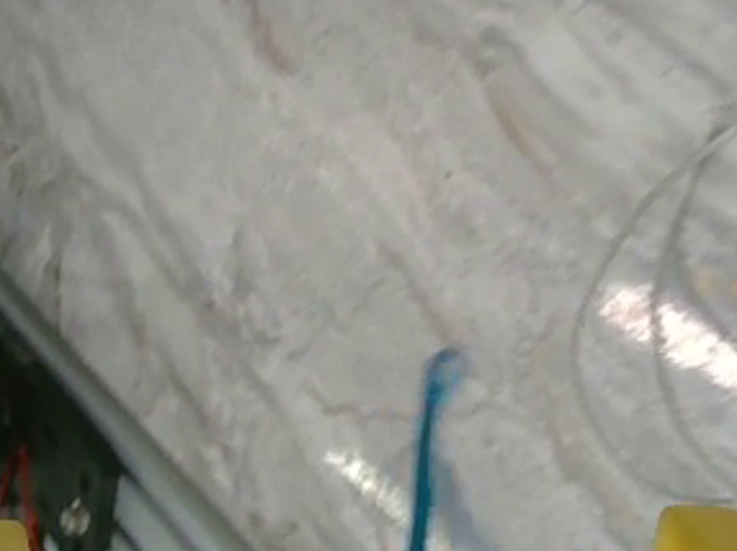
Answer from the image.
Operator: Find the real distance, not the image one, between the spot at 137,392 and the spot at 385,251. Give it in centimeters.
Robot: 16.4
Operator: Find the real distance, not the image one, between the spot at 362,343 and the spot at 426,279. Give it in centimeters.
Robot: 3.5
Operator: Find the real distance, not the image one, between the spot at 380,163 and the spot at 253,451. Give it in centimeters.
Robot: 12.2
